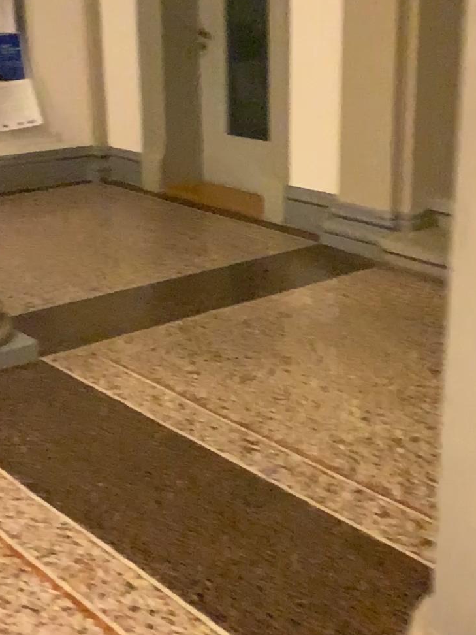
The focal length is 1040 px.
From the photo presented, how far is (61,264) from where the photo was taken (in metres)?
4.96

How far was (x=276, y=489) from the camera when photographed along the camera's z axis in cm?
290

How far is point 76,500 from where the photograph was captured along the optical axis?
2881 mm

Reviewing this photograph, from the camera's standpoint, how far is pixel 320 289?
4589mm

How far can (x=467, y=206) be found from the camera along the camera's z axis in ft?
5.37

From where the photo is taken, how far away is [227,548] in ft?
8.59

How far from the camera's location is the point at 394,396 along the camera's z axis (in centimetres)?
347

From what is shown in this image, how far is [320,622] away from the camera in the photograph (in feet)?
7.62

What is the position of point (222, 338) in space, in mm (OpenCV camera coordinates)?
(-59, 80, 4043)

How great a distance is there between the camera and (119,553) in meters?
2.61
